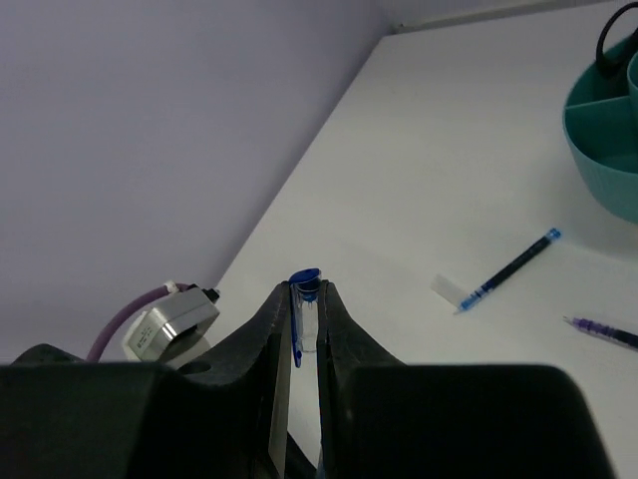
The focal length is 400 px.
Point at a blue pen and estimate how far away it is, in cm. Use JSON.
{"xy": [536, 248], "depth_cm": 36.1}
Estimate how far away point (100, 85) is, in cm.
54.1
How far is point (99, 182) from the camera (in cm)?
57.3
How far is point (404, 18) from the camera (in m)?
0.713
